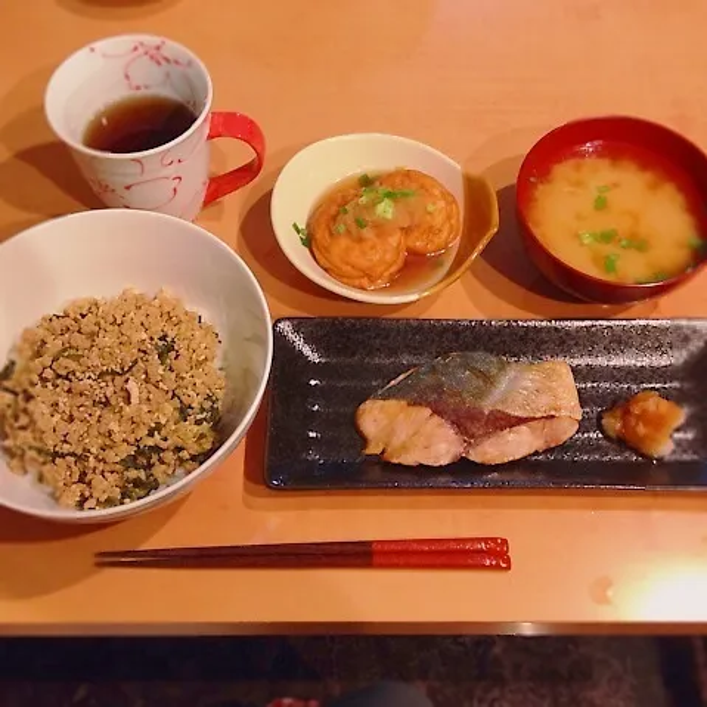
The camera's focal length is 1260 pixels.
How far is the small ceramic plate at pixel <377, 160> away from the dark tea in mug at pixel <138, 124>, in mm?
Roughly 146 mm.
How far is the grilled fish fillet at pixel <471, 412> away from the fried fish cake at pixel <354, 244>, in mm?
Roughly 120 mm.
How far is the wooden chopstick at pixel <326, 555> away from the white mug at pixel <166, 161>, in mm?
Roughly 226 mm.
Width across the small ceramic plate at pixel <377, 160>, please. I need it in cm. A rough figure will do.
Roughly 14 cm.
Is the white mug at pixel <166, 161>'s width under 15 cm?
Yes.
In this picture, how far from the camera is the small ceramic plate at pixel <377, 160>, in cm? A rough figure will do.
Roughly 77 cm.
